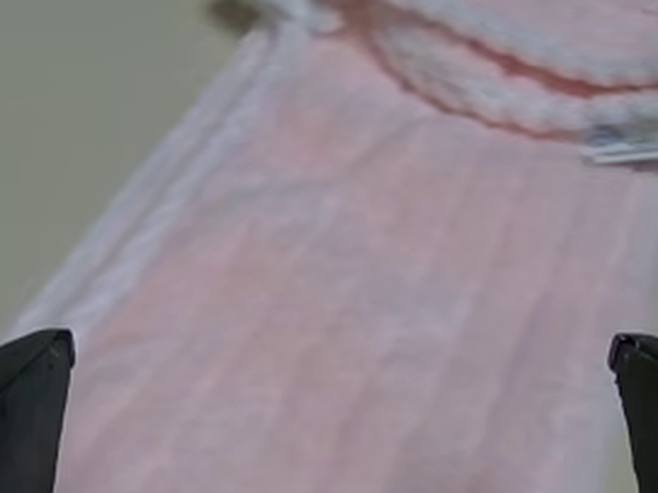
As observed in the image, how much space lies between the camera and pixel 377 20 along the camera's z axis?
27.7 cm

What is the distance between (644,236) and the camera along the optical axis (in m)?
0.25

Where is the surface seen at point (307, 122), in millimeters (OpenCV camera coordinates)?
(-6, -33, 258)

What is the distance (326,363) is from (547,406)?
0.161ft

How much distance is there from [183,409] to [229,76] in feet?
0.37

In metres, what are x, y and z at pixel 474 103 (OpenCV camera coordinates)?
(0.039, -0.038, 0.263)

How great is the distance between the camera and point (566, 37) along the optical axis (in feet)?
0.88

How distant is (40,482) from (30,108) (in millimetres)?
182

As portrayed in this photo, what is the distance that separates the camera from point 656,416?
0.11 m

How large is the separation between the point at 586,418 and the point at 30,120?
0.17 metres

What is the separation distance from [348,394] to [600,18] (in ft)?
0.45

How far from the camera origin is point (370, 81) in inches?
10.80

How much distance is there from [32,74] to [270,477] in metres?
0.15

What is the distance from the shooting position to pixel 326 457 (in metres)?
0.20

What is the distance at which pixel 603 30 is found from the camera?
27.1 cm

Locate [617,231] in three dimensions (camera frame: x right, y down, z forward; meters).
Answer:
(0.073, -0.003, 0.249)

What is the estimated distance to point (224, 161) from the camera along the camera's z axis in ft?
0.81

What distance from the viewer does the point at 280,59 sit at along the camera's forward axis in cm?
27.7
